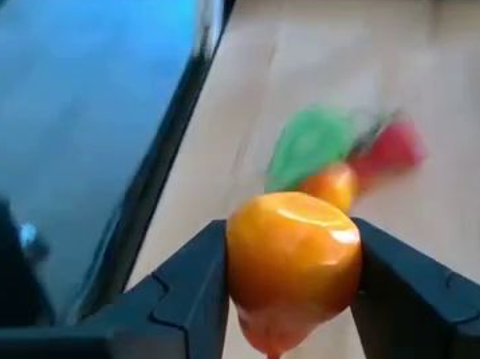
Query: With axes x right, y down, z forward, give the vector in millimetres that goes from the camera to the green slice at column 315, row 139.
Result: (41, -13, 281)
